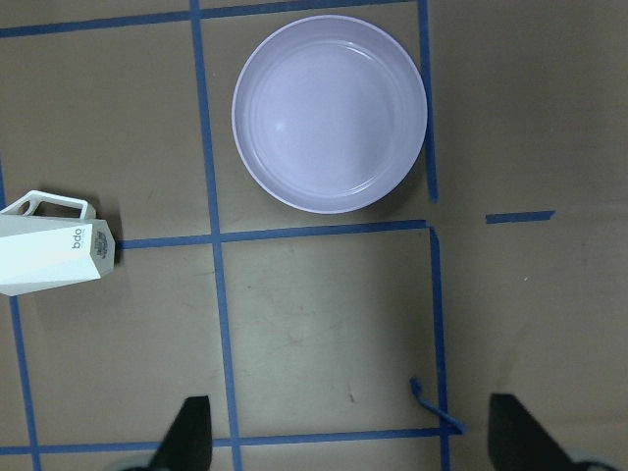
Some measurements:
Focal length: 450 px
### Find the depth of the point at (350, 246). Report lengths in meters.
0.505 m

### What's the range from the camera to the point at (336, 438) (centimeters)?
52.6 cm

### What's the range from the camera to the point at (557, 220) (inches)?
19.5 in

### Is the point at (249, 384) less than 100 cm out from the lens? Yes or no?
yes

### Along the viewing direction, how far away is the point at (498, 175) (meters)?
0.493 m

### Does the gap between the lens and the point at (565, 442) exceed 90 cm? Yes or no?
no

